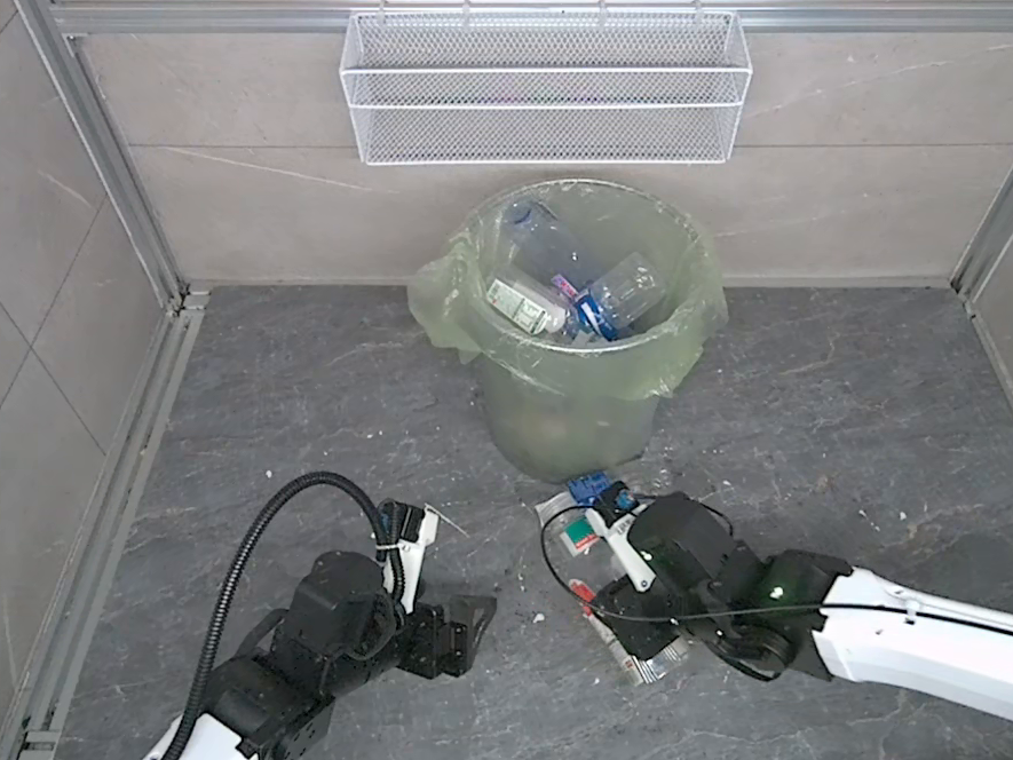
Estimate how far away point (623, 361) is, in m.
0.786
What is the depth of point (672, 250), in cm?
90.9
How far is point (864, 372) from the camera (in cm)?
113.7
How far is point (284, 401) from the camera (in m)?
1.097
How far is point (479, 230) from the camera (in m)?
0.903
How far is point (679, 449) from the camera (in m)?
1.056
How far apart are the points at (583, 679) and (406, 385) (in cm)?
44.6
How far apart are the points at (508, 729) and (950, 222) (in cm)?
91.6
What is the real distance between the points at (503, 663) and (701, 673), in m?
0.208
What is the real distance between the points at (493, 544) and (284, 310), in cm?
48.8
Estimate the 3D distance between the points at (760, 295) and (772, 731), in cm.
60.9
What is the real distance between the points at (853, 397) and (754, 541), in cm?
26.8
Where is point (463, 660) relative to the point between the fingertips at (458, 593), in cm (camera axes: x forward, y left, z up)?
-9.5, -1.3, -3.2
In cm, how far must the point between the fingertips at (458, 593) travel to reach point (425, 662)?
10.8
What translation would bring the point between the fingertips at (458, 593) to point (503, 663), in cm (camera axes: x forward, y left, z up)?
5.5, -4.2, -8.9
